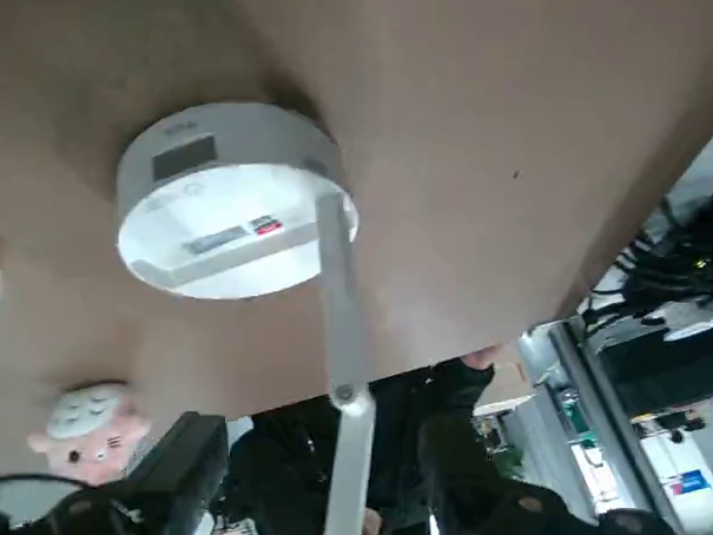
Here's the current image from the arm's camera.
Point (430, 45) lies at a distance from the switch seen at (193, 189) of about twelve centimetres.
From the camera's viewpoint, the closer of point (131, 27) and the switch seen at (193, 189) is point (131, 27).
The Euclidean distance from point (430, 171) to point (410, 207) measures four centimetres.
